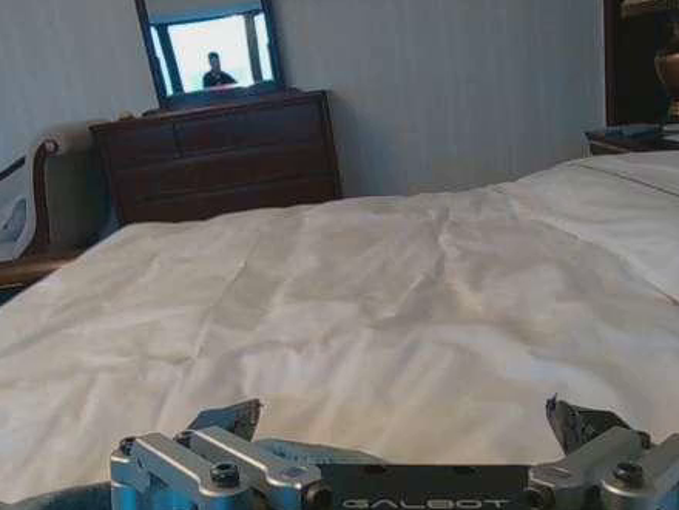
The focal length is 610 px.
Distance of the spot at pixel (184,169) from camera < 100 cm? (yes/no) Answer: no
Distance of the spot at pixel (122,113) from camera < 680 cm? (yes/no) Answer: yes
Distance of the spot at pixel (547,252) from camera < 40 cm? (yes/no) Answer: no
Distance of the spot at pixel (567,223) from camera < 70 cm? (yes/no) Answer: no
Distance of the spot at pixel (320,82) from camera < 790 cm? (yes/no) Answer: yes
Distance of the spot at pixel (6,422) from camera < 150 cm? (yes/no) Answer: yes
